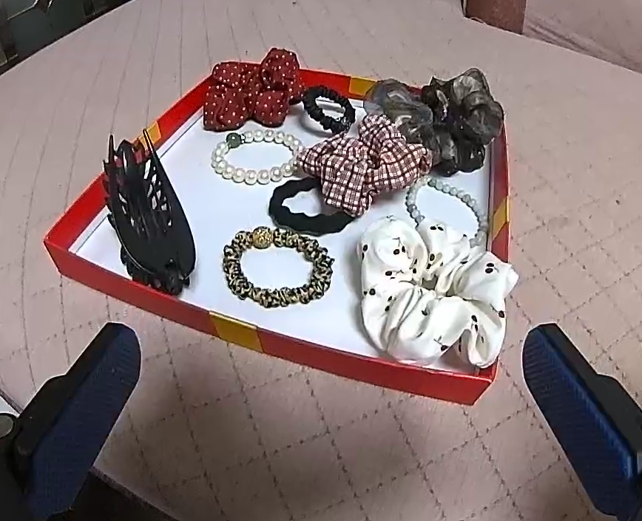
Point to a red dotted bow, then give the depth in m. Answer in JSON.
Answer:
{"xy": [252, 90], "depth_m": 0.355}

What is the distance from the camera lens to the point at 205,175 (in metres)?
0.322

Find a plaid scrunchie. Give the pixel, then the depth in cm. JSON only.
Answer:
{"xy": [365, 165], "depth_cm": 26.8}

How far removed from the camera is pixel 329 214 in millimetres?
296

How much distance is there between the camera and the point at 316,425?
21.4 cm

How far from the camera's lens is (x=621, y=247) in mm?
291

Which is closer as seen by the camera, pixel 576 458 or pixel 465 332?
pixel 576 458

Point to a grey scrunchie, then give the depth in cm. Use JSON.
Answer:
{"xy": [444, 116], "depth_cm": 32.2}

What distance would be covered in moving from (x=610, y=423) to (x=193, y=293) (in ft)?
0.733

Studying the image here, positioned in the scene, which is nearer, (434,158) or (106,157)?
(434,158)

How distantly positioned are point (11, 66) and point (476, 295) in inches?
40.96

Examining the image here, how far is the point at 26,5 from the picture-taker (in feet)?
2.416

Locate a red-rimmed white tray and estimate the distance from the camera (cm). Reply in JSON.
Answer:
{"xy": [308, 352], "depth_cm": 21.7}

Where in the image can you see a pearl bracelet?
(256, 158)

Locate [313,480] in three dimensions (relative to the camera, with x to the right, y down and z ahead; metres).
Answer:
(-0.004, 0.105, 0.198)

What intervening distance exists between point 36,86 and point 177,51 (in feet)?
0.618

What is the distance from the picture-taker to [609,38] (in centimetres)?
53.6

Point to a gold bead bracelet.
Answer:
(276, 265)

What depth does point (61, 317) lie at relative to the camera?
0.250 m

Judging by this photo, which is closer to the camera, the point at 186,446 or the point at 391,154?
the point at 186,446

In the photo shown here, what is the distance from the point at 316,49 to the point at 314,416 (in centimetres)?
42.4

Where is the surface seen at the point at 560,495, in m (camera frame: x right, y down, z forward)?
(0.115, 0.122, 0.182)

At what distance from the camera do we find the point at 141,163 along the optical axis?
26.5cm
